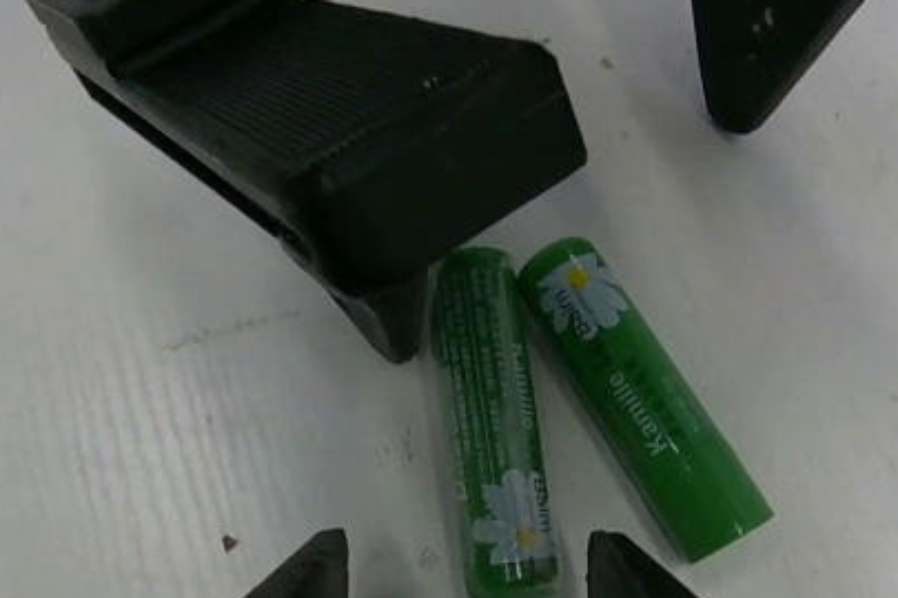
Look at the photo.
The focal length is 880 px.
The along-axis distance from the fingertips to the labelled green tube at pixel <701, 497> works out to 1.4 centimeters.
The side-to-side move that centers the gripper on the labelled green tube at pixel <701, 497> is 4.4 centimeters to the right.
